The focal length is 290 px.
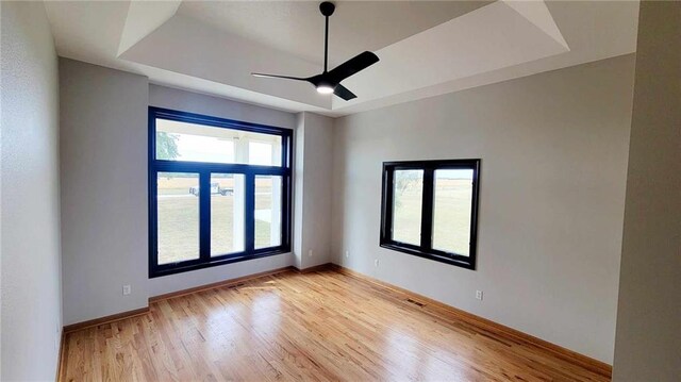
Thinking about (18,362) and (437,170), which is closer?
(18,362)

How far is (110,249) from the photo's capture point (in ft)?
10.5

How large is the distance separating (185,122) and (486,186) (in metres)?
3.95

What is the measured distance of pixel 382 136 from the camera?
15.1 ft

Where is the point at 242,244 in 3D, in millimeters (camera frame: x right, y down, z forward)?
(-1575, 852, 4719)

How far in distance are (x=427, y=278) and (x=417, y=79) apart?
259 centimetres

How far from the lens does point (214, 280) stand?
4316mm

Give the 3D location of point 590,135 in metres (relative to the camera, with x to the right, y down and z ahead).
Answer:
(2.33, -0.52, 2.76)

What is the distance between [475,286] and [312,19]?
3426 mm

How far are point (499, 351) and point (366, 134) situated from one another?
11.1ft

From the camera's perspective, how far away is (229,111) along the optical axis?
168 inches

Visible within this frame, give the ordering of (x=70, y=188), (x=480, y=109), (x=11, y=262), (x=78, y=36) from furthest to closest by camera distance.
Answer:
(x=480, y=109) > (x=70, y=188) > (x=78, y=36) > (x=11, y=262)

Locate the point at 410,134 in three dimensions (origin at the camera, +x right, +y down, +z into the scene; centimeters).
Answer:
(100, -81, 423)

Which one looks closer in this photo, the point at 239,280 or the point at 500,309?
the point at 500,309

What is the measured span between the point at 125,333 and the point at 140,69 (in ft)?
9.01

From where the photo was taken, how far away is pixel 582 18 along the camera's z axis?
2.10m

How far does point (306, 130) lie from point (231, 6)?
248 cm

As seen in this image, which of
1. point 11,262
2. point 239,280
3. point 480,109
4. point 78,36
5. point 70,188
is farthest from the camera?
point 239,280

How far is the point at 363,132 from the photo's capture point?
489 centimetres

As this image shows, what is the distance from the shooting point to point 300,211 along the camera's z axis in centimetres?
507

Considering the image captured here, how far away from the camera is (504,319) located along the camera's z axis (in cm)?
328

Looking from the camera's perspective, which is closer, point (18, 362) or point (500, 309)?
point (18, 362)

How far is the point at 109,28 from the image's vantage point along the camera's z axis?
234 centimetres
